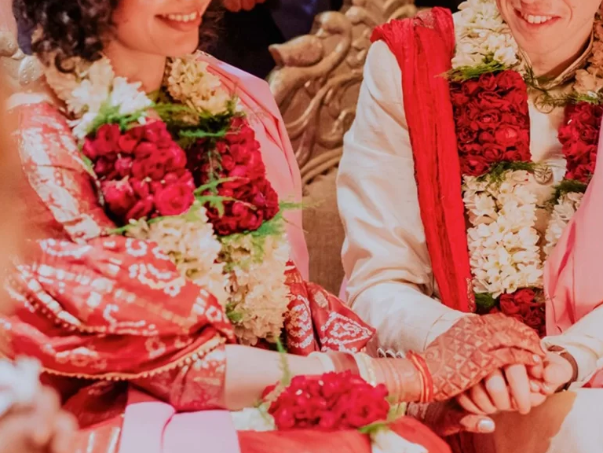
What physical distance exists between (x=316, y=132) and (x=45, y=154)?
1018 millimetres

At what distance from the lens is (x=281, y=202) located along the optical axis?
88.0 inches

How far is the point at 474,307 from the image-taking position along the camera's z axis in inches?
94.2

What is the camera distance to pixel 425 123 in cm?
241

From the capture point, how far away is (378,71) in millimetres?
2479

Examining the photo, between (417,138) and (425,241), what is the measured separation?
213 millimetres

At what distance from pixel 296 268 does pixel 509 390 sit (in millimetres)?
475

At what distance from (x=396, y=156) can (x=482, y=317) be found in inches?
19.3

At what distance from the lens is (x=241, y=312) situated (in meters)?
2.06

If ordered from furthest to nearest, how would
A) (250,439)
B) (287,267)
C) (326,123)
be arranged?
(326,123)
(287,267)
(250,439)

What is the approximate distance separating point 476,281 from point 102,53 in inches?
35.3

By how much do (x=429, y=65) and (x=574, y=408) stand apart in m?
0.77

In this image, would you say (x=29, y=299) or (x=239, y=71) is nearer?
(x=29, y=299)

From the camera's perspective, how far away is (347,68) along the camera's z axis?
2822mm

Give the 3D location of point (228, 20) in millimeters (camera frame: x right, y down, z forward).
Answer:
(-170, -480, 2716)

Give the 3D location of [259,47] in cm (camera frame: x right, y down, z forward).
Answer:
(-10, -43, 279)

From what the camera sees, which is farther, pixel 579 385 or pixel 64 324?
pixel 579 385

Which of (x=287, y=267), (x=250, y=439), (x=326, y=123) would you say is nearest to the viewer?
(x=250, y=439)

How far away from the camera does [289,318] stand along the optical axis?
2.17 m

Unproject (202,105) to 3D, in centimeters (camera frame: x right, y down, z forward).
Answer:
(-17, -21, 207)

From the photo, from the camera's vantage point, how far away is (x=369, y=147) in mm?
2464

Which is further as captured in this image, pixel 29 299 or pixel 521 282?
pixel 521 282

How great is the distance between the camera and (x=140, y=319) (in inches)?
73.3
